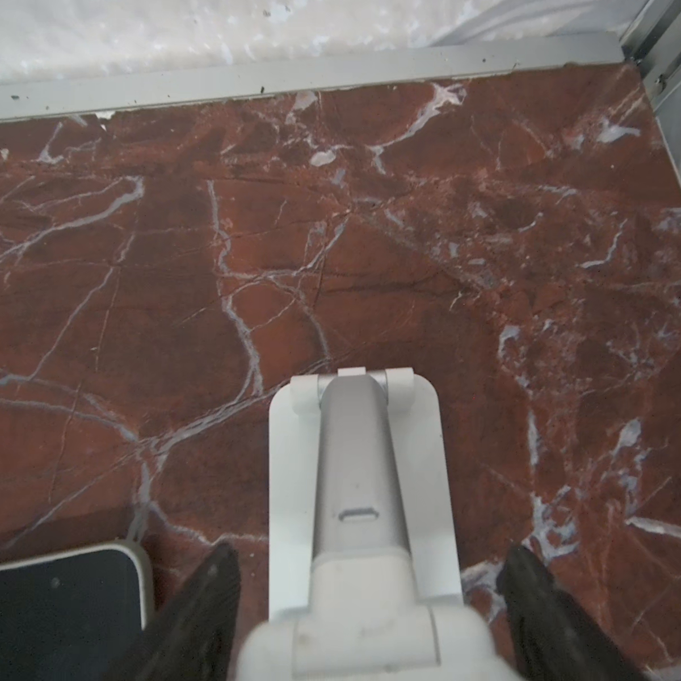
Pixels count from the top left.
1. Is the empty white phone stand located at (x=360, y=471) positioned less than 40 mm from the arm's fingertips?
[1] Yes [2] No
[1]
